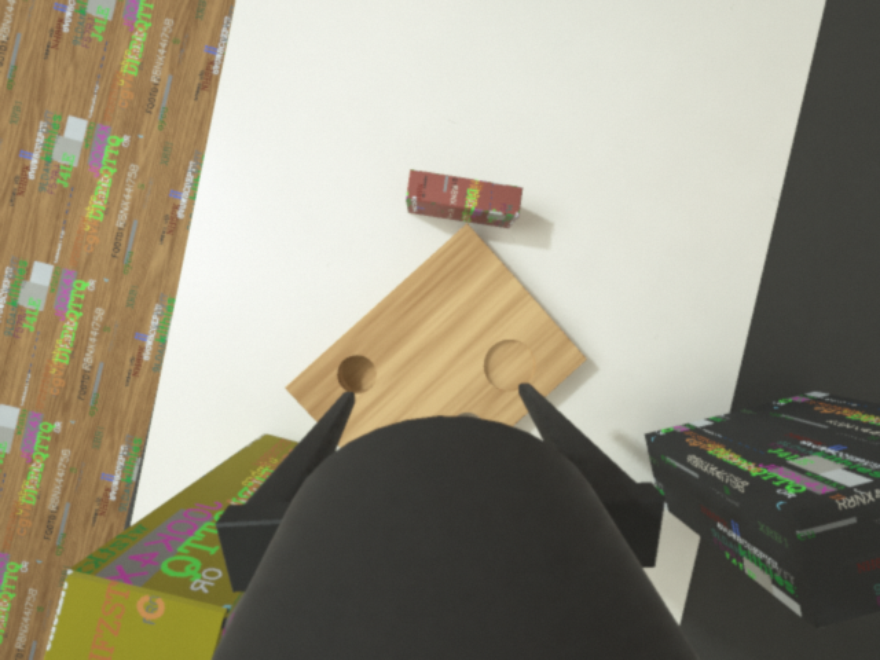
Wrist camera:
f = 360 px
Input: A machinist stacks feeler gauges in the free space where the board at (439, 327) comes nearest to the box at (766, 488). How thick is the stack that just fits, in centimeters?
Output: 6.4
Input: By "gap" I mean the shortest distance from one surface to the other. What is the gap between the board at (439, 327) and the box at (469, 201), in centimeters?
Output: 0.4
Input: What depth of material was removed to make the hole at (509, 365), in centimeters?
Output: 0.3
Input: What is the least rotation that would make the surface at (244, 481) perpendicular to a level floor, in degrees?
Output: 0
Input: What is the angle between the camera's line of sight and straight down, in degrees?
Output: 3
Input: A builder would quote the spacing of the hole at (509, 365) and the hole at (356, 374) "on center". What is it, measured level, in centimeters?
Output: 8.7
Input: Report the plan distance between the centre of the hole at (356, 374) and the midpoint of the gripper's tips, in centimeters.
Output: 4.4
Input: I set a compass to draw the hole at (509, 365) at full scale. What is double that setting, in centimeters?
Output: 3.0
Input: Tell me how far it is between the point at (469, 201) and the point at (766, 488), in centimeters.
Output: 18.4
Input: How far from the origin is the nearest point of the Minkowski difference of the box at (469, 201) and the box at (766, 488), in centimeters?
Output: 15.2
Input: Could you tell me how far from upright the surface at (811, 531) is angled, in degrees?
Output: 90
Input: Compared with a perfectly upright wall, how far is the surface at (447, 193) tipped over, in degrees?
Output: 90
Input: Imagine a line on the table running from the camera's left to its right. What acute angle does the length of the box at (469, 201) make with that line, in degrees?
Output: 8
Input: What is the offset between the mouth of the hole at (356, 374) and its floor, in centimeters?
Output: 1.2
